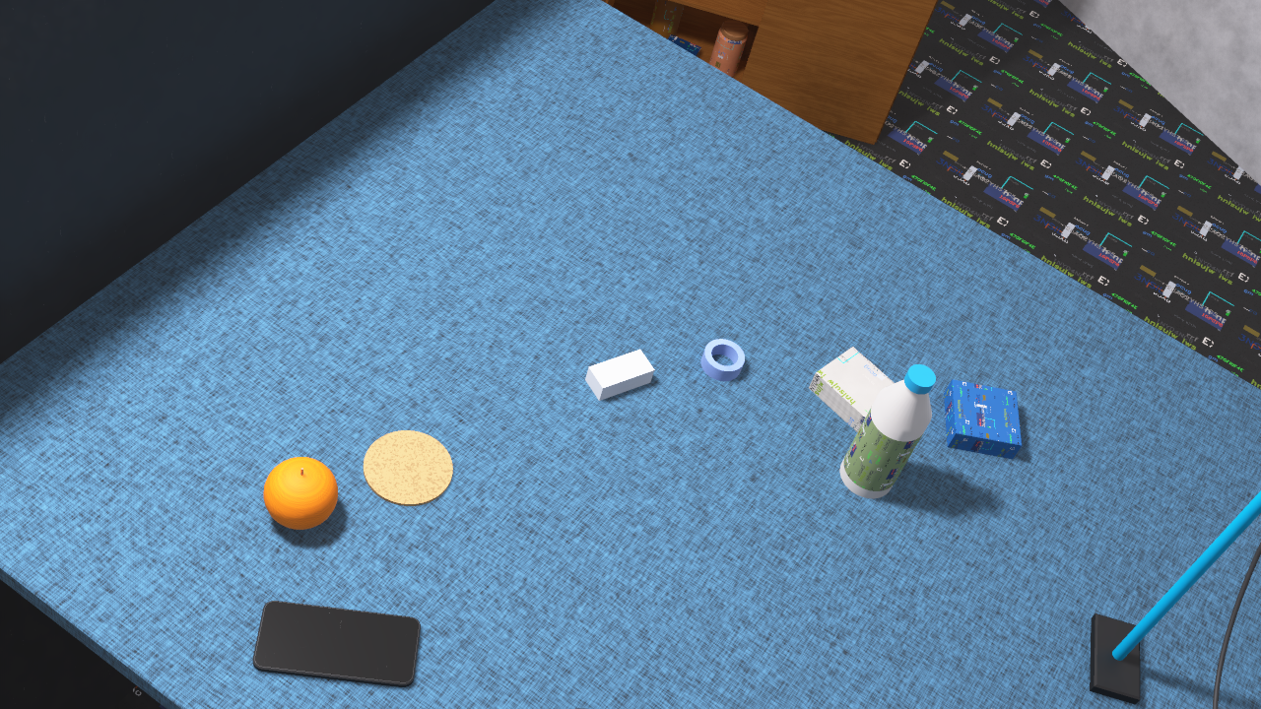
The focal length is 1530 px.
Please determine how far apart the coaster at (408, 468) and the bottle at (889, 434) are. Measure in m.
0.51 m
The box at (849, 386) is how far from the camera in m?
1.77 m
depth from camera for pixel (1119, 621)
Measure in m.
1.66 m
